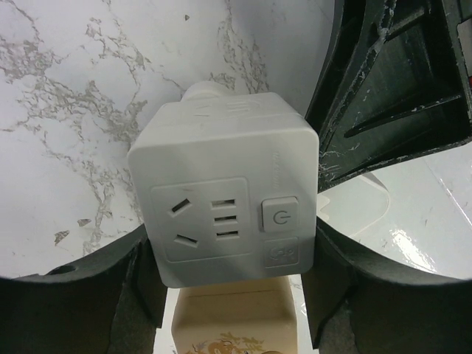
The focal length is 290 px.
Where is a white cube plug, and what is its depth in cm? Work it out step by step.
Position in the image: (222, 185)
Edges: (135, 190), (318, 169)
Size in the image = √((318 - 135)² + (190 - 169)²) = 184 px
True size ≈ 6.0 cm
Distance = focal length · true size / size in the image = 290 · 6.0 / 184 = 9.5 cm
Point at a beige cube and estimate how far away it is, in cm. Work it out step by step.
Position in the image: (232, 319)
Edges: (174, 315), (295, 315)
Size in the image = 295 - 174 = 121 px
True size ≈ 5.5 cm
Distance = focal length · true size / size in the image = 290 · 5.5 / 121 = 13.2 cm
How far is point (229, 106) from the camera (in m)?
0.12
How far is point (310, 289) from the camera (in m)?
0.12
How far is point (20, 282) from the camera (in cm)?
4.3
